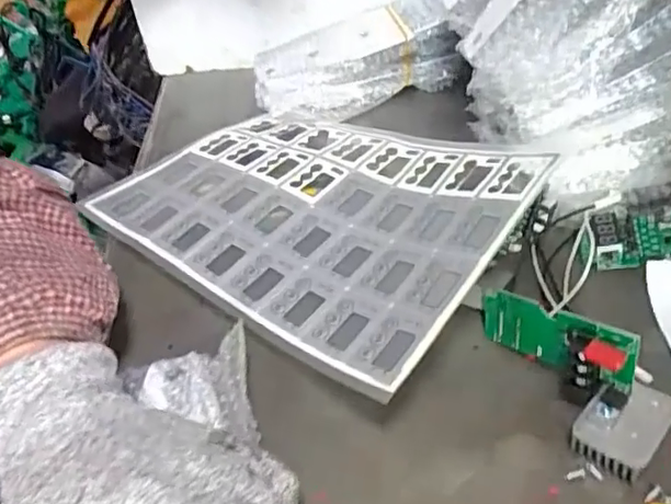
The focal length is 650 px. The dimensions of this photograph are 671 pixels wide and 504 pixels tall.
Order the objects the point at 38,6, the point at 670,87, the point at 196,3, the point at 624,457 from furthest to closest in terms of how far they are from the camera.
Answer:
the point at 38,6, the point at 196,3, the point at 670,87, the point at 624,457

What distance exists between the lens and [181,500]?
220mm

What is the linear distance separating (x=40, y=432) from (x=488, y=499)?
0.193 meters

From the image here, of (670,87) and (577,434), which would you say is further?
(670,87)

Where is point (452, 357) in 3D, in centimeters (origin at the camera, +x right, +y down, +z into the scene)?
(6.3, 5.7, 35.0)

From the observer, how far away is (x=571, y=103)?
15.38 inches

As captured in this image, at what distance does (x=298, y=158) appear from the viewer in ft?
1.480

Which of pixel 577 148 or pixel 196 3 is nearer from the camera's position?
pixel 577 148

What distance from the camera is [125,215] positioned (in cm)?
43.0

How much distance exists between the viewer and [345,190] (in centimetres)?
42.1

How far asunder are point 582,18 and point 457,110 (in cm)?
15.9

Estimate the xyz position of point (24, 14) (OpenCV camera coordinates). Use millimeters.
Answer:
(-874, -667, 1820)

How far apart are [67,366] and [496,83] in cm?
29.2

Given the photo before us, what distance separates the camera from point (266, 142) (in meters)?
0.478

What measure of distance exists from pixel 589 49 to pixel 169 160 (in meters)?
0.292

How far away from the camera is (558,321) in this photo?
0.314m

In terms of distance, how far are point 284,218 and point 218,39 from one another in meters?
0.255

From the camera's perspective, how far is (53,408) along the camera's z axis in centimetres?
26.4

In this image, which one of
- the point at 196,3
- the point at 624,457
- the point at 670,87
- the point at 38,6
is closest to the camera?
the point at 624,457

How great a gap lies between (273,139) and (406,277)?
7.30 inches

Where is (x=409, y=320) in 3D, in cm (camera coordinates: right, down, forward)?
(3.7, 3.4, 32.1)

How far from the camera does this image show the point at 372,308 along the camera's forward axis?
34.2cm

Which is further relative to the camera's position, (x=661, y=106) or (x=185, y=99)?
(x=185, y=99)
